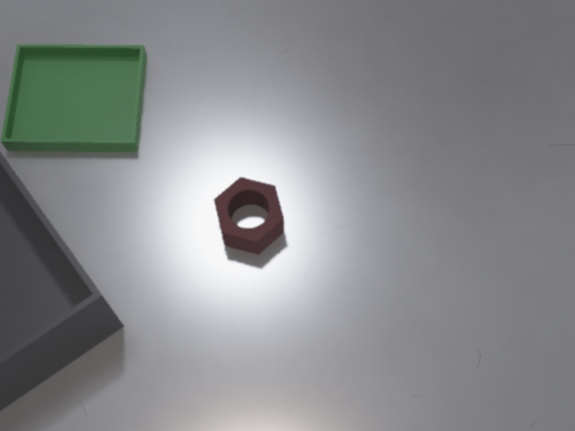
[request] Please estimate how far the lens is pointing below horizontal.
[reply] 64°
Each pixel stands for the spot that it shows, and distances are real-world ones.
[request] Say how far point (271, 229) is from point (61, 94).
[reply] 18 centimeters
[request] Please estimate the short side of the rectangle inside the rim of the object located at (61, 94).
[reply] 7 centimeters
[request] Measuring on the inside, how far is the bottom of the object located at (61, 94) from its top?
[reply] 1 centimeter
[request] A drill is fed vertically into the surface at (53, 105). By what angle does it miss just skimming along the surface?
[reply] 90°
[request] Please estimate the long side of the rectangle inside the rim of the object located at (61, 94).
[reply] 8 centimeters
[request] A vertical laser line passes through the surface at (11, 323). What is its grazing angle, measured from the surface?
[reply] 90°
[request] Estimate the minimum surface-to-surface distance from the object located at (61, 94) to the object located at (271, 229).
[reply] 7 centimeters
